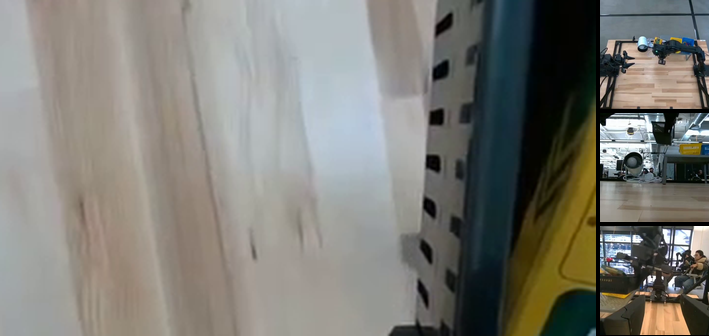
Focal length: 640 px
Question: What's the z-distance of the black bin at [489, 182] from the camera, in inches?
Answer: 2.6

Question: camera to point [500, 192] distance pls
Give it in inches.
Answer: 2.6

Question: Estimate how far from the lens point [217, 151] is. Give it in inches.
Answer: 13.7

Question: So how far away from us is point [149, 33] in this picture, in inches?
Answer: 13.8

Question: How far back from the lens is point [24, 329], in inches?
Answer: 13.0

Question: Please tell me the depth of point [268, 118] as seen from the camera. Give it in inches.
Answer: 13.9

Question: what's the real distance the black bin at [489, 182] to point [217, 151]
Give it in inches.
Answer: 11.4

